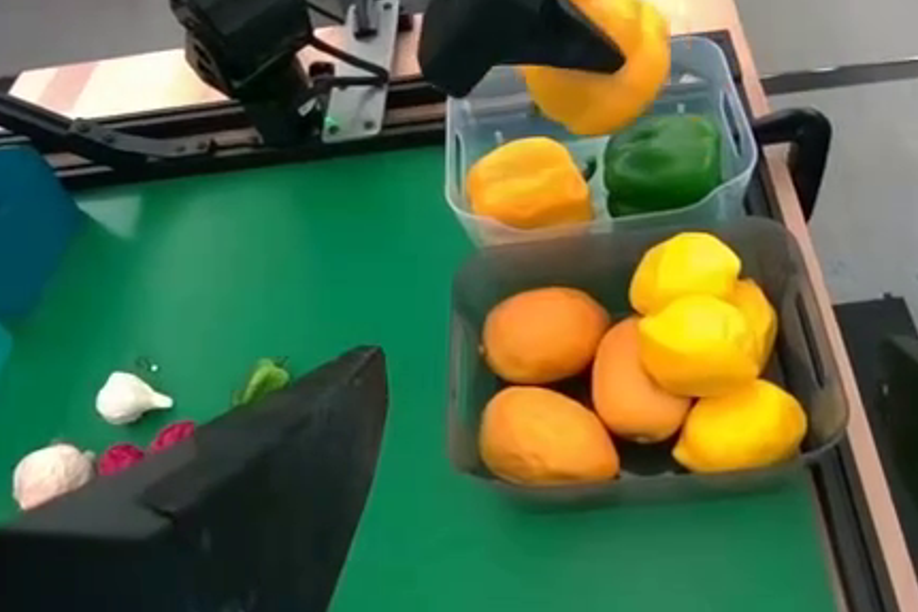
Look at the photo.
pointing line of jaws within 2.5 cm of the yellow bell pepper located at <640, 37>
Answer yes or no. no
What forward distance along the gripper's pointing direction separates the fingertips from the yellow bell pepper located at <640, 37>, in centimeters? 26.9 cm
